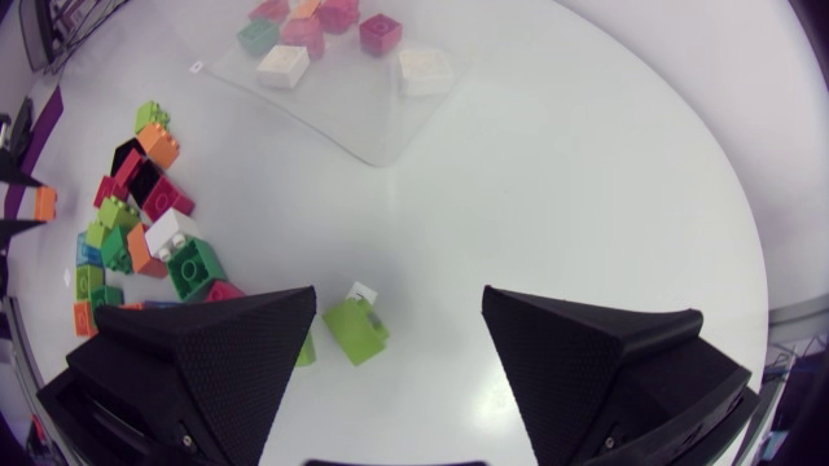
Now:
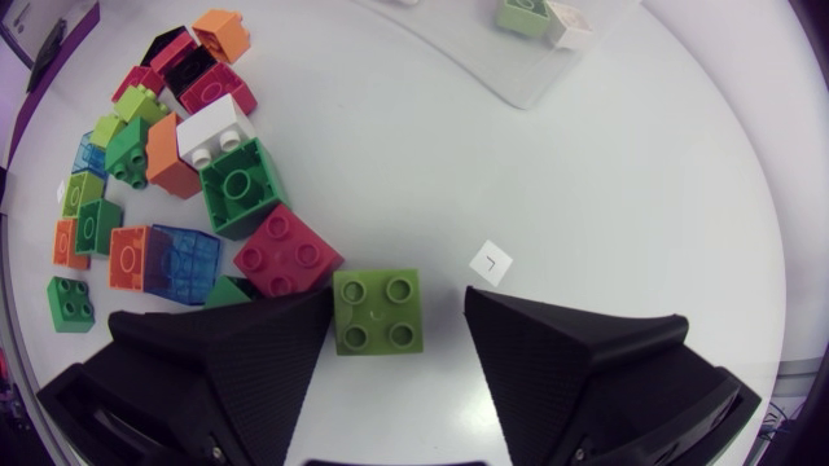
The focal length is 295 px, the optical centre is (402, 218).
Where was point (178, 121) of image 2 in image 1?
[144, 228]
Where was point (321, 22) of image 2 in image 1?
[229, 121]
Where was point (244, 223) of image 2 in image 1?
[198, 294]
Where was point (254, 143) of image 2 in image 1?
[193, 241]
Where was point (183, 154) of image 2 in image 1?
[153, 254]
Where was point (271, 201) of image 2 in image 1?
[209, 279]
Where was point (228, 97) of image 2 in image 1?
[171, 211]
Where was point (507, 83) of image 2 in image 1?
[369, 146]
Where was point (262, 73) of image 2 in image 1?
[193, 175]
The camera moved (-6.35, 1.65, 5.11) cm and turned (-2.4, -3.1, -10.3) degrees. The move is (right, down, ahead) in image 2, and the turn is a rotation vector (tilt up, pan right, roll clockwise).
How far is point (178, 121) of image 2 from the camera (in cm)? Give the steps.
Match in image 1: (144, 228)
Lens distortion: too large to triangulate
Depth ≈ 10.6 cm
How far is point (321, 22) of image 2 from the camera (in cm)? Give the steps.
Match in image 1: (229, 121)
Lens distortion: too large to triangulate
Depth ≈ 16.0 cm
